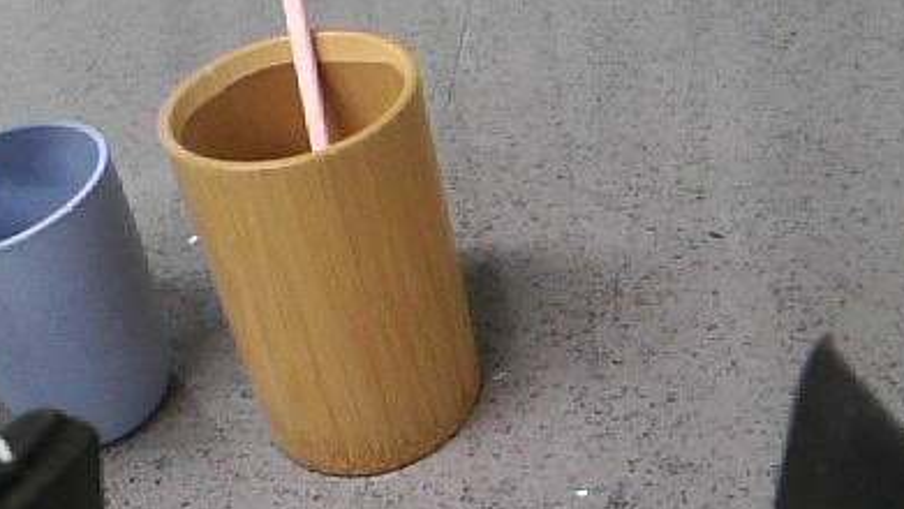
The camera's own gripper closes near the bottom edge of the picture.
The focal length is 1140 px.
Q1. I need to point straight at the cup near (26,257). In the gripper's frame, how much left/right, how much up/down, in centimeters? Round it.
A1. Go 13 centimeters left and 8 centimeters down.

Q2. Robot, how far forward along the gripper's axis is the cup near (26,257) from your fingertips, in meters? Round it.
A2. Around 0.23 meters to go.

